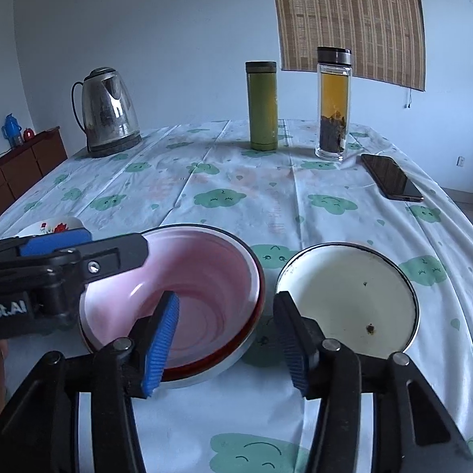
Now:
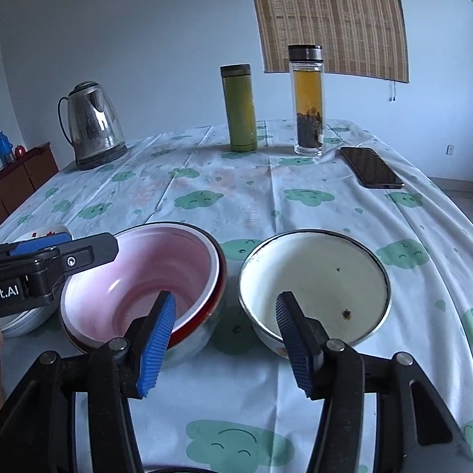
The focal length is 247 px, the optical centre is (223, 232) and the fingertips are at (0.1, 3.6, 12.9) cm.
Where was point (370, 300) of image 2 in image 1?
[398, 318]
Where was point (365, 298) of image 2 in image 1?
[393, 316]
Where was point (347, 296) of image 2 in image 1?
[373, 311]
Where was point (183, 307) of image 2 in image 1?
[209, 315]
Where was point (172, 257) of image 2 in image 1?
[201, 262]
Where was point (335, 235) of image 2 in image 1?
[366, 249]
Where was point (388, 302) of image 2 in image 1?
[416, 323]
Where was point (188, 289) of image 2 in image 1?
[217, 297]
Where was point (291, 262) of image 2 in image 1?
[321, 274]
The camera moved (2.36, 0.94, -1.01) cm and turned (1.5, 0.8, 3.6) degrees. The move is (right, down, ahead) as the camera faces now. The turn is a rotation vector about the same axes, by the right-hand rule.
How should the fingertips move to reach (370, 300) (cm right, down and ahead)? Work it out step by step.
In image 1: (398, 318)
Lens distortion: too large to triangulate
Depth ≈ 14.8 cm
Right of the camera ≈ 10.4 cm
Down from the camera ≈ 4.8 cm
Offset = (right, down, depth) - fingertips = (10.4, 4.8, 14.8) - (0.1, 3.6, 12.9) = (10.3, 1.2, 1.9) cm
Between the fingers? no
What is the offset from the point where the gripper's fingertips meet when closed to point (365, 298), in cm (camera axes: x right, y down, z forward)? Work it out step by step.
In image 1: (393, 316)
Lens distortion: too large to triangulate
Depth ≈ 15.6 cm
Right of the camera ≈ 10.5 cm
Down from the camera ≈ 4.9 cm
Offset = (right, down, depth) - fingertips = (10.5, 4.9, 15.6) - (0.1, 3.6, 12.9) = (10.4, 1.3, 2.7) cm
Between the fingers? no
